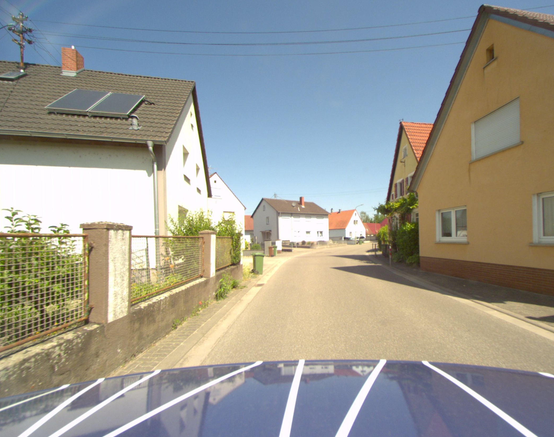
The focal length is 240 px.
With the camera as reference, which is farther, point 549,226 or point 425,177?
point 425,177

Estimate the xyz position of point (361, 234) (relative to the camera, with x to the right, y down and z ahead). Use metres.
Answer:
(22.14, 4.23, 60.70)

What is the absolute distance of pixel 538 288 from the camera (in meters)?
5.10

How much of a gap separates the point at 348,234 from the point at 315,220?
14.6 meters

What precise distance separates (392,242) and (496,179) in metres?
8.26

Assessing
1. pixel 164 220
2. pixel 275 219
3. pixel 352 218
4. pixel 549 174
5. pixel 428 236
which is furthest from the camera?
pixel 352 218

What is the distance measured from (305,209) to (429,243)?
3779 centimetres

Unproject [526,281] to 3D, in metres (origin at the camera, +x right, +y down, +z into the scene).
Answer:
(6.40, 1.61, 5.38)

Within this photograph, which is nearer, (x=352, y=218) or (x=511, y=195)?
(x=511, y=195)

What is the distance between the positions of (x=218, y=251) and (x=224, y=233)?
567 millimetres

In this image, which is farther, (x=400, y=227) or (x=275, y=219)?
(x=275, y=219)

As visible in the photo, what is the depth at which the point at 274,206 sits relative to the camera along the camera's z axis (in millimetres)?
43413

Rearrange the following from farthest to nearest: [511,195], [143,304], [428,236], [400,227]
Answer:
1. [400,227]
2. [428,236]
3. [511,195]
4. [143,304]

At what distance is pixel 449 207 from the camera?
813 centimetres

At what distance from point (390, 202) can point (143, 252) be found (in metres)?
17.1

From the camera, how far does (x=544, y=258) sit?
503 cm

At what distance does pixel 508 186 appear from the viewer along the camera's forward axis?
19.7ft

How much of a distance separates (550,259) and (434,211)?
13.7 ft

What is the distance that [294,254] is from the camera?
942 inches

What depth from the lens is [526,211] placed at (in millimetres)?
5501

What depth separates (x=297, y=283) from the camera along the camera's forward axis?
9.00m

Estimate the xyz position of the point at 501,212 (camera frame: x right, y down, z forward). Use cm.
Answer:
(632, -20, 616)

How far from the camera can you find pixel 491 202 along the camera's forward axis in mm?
6503
